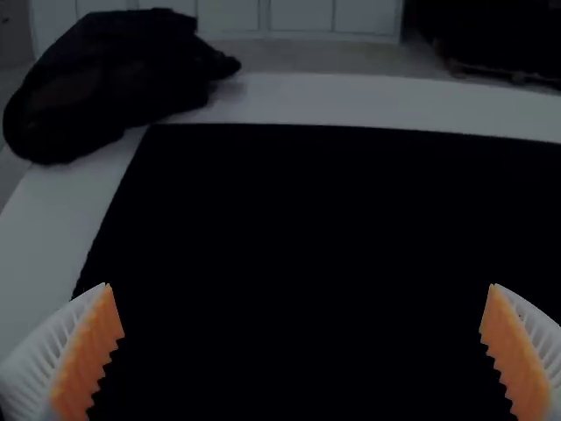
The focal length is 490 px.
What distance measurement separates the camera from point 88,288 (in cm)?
49.2

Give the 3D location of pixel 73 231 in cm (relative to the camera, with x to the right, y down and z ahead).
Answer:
(-31.6, 1.6, 58.7)

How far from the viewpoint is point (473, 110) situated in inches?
35.65

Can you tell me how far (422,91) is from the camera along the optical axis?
95.8 centimetres

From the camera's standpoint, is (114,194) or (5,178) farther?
(5,178)

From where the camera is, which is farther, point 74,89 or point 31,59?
point 31,59

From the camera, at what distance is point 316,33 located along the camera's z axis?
129.21 inches

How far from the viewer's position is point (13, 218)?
23.65 inches

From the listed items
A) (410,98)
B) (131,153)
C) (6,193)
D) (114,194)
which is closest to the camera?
(114,194)

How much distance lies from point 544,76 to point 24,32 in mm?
4131

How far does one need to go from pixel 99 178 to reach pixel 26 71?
3332 mm

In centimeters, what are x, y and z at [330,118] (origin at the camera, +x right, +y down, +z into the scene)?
(4.4, -17.7, 83.8)

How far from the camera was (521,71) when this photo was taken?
2974 mm

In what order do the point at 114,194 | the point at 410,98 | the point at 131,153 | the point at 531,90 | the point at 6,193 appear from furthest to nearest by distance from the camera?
the point at 531,90
the point at 6,193
the point at 410,98
the point at 131,153
the point at 114,194

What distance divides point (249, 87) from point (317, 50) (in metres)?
2.420

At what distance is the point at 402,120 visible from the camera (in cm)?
84.8

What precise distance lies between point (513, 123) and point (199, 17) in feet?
9.506

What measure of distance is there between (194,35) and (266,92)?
189mm

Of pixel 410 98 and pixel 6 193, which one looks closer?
pixel 410 98

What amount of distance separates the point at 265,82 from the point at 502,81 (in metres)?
2.557

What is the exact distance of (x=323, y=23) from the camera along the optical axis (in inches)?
127.28

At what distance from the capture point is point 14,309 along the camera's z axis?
18.62 inches

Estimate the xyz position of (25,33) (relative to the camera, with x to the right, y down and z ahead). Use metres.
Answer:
(-2.342, -1.549, 3.066)
